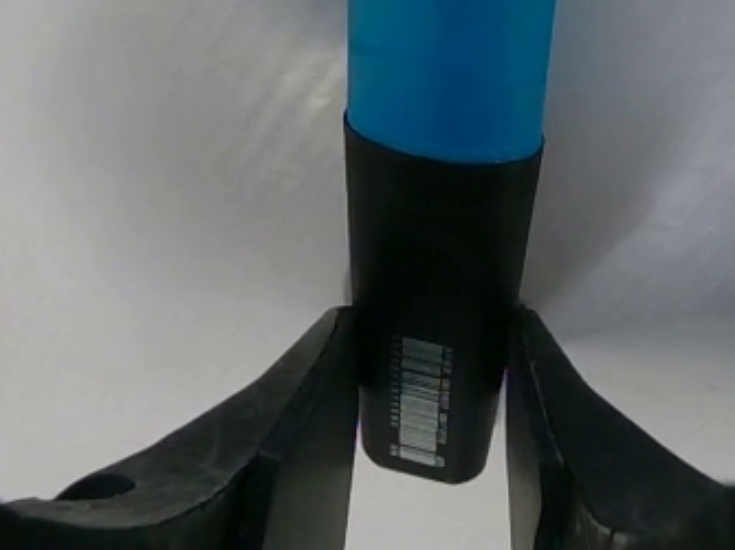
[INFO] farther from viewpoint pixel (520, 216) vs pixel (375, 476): pixel (375, 476)
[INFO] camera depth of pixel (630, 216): 12.8 cm
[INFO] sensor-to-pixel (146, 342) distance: 17.1 cm
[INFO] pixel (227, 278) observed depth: 15.5 cm
